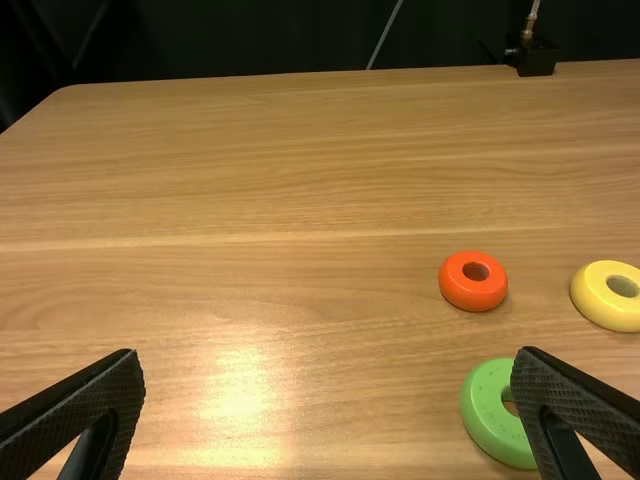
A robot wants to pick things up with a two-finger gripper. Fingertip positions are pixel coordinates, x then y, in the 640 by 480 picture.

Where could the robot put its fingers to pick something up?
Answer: [[422, 273], [521, 305]]

